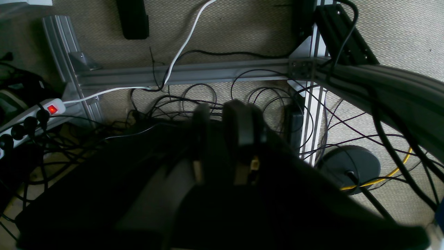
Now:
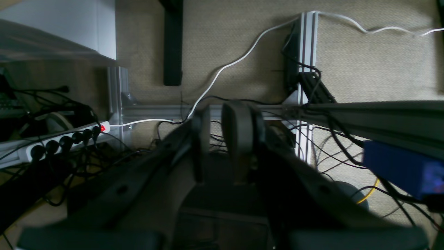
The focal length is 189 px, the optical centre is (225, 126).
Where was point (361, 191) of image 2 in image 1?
[375, 155]
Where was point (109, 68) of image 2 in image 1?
[44, 20]
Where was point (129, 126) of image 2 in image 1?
[95, 97]
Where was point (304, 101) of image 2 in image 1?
[319, 51]
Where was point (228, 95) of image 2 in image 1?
[215, 48]
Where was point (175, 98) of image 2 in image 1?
[145, 56]
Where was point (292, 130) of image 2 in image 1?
[300, 93]
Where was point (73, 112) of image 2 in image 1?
[22, 84]
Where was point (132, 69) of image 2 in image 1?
[77, 16]
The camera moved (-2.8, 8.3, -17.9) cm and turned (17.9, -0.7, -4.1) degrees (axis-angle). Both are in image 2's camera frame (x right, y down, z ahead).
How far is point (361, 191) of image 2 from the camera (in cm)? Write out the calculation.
Same point in image 1: (375, 155)
Lens distortion: small
Without the rotation = (375, 155) rotated by (-17.9, 0.7, 4.1) degrees = (392, 234)
Disparity in y = 234 - 191 = 43 px
Pixels from centre = 234 - 126 = 108 px
Depth = (focal length * move down - pixels from centre * move ahead) / disparity = (189 * 8.3 - 108 * (-17.9)) / 43 = (1568.7 - (-1933.2)) / 43 = 3501.9 / 43 = 81.4 cm
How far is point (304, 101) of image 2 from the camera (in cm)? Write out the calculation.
Same point in image 1: (319, 51)
Lens distortion: small
Without the rotation = (319, 51) rotated by (-17.9, 0.7, 4.1) degrees = (319, 120)
Disparity in y = 120 - 101 = 19 px
Pixels from centre = 120 - 126 = -6 px
Depth = (focal length * move down - pixels from centre * move ahead) / disparity = (189 * 8.3 - (-6) * (-17.9)) / 19 = (1568.7 - 107.4) / 19 = 1461.3 / 19 = 76.9 cm
